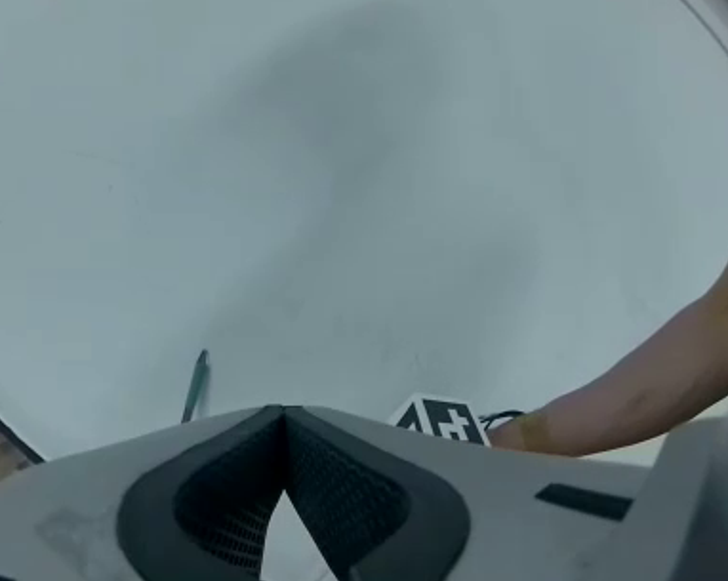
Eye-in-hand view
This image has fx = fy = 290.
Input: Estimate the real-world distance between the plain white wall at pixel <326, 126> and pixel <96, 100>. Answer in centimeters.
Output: 48.1 cm
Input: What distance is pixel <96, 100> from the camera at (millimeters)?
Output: 332 mm
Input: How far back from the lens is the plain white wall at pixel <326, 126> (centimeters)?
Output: 41.5 cm
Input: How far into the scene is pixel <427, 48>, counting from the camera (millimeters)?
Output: 407 mm
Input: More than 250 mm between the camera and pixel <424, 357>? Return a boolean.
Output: True
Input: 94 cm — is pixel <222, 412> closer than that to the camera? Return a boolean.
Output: True
